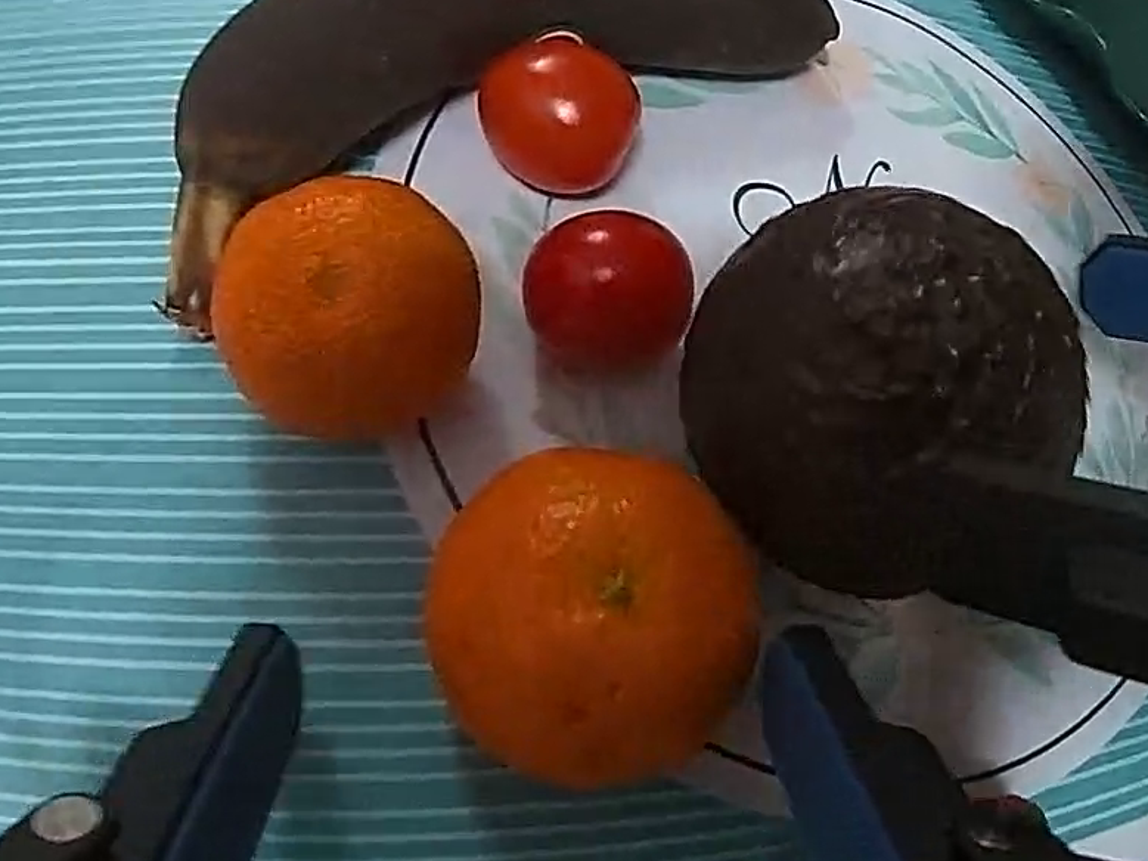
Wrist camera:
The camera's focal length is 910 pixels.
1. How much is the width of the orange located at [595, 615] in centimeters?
4.2 cm
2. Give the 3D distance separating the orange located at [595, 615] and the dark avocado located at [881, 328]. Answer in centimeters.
4.9 cm
